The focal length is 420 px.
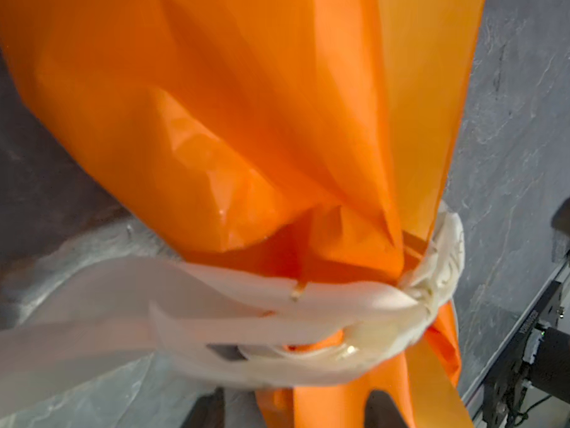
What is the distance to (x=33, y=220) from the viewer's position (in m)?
0.11

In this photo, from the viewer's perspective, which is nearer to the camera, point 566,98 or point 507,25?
point 507,25

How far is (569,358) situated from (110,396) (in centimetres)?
45.5

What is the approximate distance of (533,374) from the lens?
45.8 cm

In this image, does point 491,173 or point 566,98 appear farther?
point 566,98

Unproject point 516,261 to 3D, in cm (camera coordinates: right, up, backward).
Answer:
(21.5, -3.9, -40.1)

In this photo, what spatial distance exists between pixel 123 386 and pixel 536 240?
1.389 ft

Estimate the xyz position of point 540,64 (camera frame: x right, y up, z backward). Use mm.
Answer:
(208, 114, -340)

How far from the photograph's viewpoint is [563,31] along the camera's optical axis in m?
0.36

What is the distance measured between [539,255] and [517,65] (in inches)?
8.85

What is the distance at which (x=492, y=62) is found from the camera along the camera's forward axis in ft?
0.91

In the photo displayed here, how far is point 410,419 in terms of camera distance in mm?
135

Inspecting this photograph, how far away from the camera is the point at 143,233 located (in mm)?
132

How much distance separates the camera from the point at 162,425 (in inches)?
6.13

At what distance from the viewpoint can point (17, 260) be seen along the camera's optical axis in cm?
11.0

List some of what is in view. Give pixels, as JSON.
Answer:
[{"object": "white ribbon", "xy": [261, 304]}]
